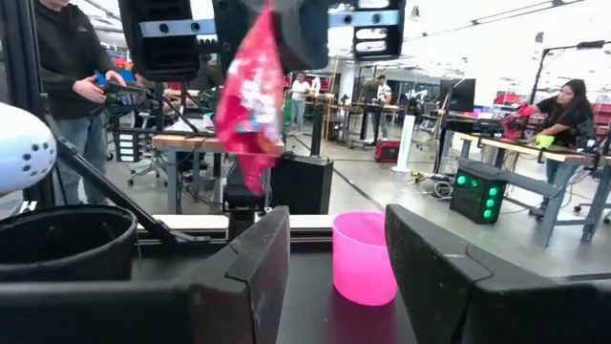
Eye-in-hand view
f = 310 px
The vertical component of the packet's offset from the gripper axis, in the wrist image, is 4.1 centimeters up.
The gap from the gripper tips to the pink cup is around 40.4 centimeters.
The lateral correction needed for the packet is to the left.
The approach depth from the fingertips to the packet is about 1.5 centimeters.
